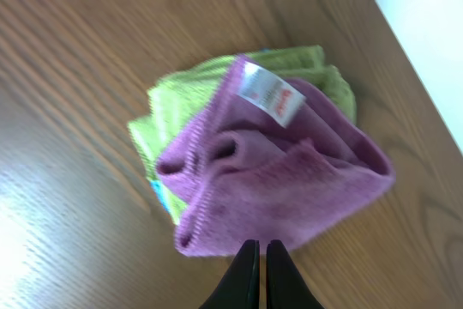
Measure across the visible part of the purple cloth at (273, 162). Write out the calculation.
Physical span ≈ 14.1 cm
Edges: (184, 254), (332, 103)
Span in the image = √((332 − 184)² + (254 − 103)²) = 211 px
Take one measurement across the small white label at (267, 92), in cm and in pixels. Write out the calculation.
Physical span ≈ 2.0 cm
Edges: (258, 105), (278, 77)
Span in the image = √((278 − 258)² + (105 − 77)²) = 34 px
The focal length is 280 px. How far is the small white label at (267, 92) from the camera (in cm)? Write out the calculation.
Distance = focal length × physical span / span in the image = 280 × 2.0 / 34 = 16.5 cm
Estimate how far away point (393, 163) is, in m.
0.364
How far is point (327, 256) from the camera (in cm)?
33.6
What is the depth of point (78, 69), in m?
0.224
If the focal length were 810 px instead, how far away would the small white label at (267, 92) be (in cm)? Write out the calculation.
Distance = focal length × physical span / span in the image = 810 × 2.0 / 34 = 47.6 cm
